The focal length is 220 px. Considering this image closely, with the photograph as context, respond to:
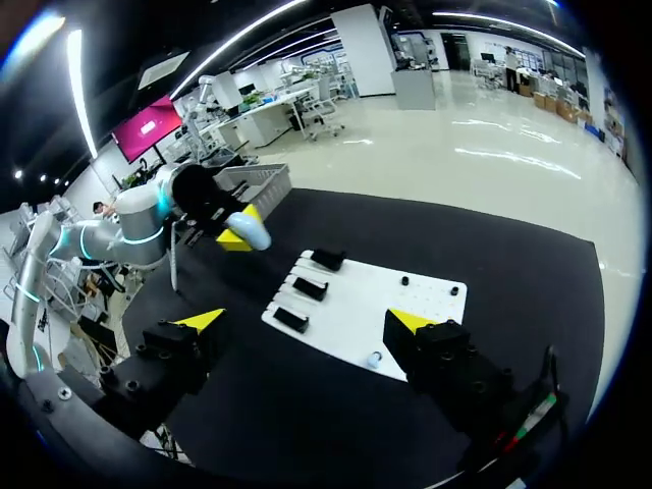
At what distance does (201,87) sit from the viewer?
187.7 centimetres

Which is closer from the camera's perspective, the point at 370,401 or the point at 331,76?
the point at 370,401

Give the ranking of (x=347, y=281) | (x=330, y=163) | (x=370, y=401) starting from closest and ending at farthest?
(x=370, y=401) < (x=347, y=281) < (x=330, y=163)

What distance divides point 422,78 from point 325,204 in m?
3.626

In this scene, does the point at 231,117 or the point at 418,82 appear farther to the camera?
the point at 231,117

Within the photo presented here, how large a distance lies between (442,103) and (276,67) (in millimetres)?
4503

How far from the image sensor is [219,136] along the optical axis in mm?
3656

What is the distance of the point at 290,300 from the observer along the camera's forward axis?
348 millimetres

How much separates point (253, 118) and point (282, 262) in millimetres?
3630

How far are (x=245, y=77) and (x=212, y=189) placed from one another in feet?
21.831

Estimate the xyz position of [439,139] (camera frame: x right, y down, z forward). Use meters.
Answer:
(1.490, -1.175, 2.045)

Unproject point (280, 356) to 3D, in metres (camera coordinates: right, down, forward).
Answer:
(-0.050, 0.177, 0.287)

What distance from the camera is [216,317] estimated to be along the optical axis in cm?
8.9

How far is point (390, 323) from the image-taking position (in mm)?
97

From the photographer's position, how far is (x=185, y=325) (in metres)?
0.072

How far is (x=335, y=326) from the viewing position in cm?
29.3

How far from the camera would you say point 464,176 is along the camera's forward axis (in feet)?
4.939

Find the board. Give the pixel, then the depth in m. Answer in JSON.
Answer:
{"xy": [388, 294], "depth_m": 0.300}
